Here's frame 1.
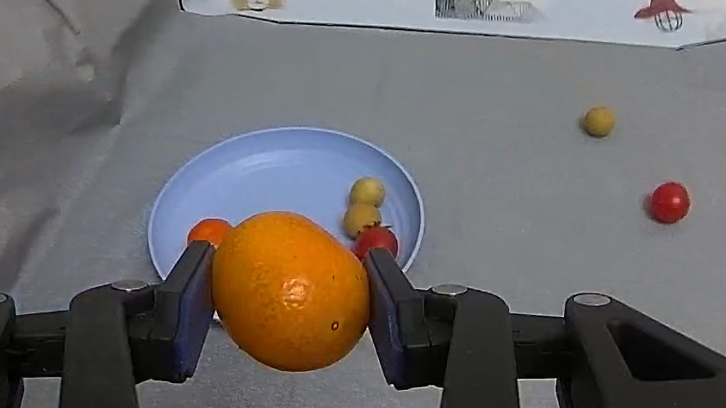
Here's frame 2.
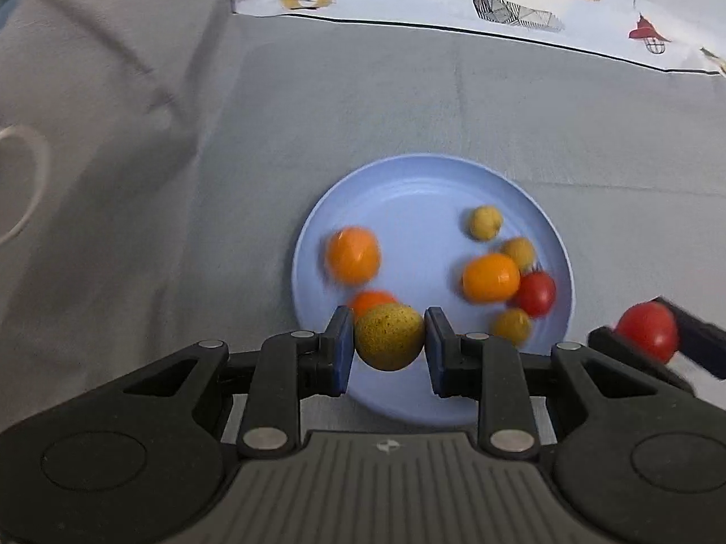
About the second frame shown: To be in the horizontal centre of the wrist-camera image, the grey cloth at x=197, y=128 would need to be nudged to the right.
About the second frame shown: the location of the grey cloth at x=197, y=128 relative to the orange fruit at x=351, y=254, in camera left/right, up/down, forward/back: 6 in to the left, 4 in up and 2 in forward
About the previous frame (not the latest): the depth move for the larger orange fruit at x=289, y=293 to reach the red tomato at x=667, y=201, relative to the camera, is farther
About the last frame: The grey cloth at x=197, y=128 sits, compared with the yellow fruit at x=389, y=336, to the left in the photo.
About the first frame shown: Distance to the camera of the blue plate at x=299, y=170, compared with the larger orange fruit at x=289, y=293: farther.
